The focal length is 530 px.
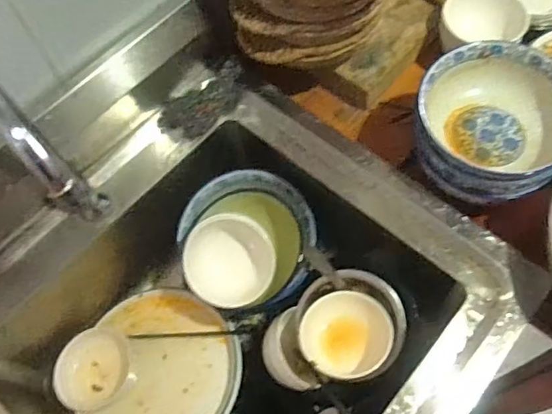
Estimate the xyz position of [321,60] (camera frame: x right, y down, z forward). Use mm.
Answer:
(62, -199, 714)

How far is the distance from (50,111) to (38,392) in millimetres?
368

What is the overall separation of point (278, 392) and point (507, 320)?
0.325m

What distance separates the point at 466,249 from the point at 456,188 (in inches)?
3.00

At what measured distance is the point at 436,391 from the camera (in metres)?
0.574

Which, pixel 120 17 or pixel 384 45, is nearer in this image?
pixel 120 17

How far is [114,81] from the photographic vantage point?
698mm

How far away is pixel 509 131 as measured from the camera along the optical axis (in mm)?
671

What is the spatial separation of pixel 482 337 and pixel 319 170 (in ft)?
0.944

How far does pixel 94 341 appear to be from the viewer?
2.513 ft

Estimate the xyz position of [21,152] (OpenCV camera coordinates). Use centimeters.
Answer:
(-18.2, -3.9, 39.0)

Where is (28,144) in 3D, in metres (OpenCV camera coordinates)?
(-0.179, -0.045, 0.392)

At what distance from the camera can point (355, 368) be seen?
2.348 feet

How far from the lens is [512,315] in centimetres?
59.4

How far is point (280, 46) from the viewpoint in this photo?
69.9 cm

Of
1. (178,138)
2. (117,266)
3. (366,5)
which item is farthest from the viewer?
(117,266)

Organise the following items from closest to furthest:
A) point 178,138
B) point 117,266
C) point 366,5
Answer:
point 366,5, point 178,138, point 117,266

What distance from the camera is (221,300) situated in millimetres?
701

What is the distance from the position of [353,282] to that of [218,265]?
185mm

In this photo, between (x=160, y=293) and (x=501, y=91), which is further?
(x=160, y=293)

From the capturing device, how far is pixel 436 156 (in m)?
0.635

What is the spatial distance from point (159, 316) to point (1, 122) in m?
0.467
